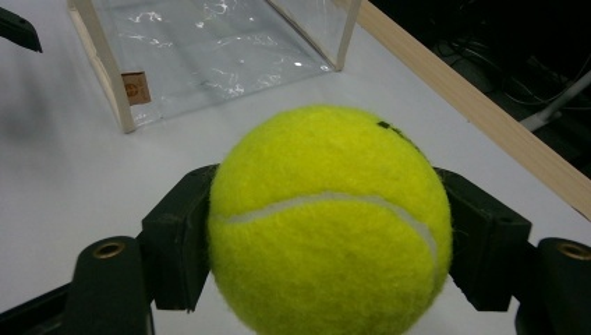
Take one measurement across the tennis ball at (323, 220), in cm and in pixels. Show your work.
True size ≈ 5.7 cm
Endpoints: (208, 220), (449, 220)
Size in pixels = 449 - 208 = 241 px
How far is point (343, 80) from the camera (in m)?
0.36
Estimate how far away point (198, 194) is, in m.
0.08
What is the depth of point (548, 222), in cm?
28.5
